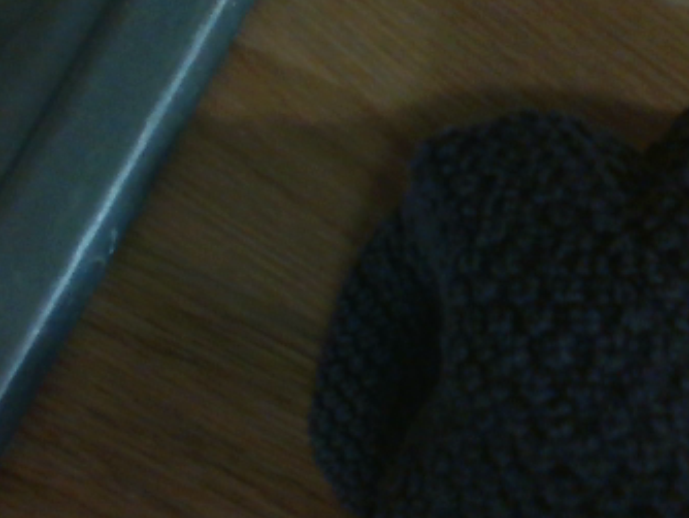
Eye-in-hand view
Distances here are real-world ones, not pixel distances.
| est. distance pixel 341,172 to pixel 184,407 | 6.2cm |
| 3D distance between pixel 128,100 and pixel 141,442 | 7.4cm |
| pixel 128,100 range from camera | 27.1cm |
| range pixel 135,477 to pixel 182,440 | 1.2cm |
| pixel 135,477 distance from viewpoint | 26.3cm |
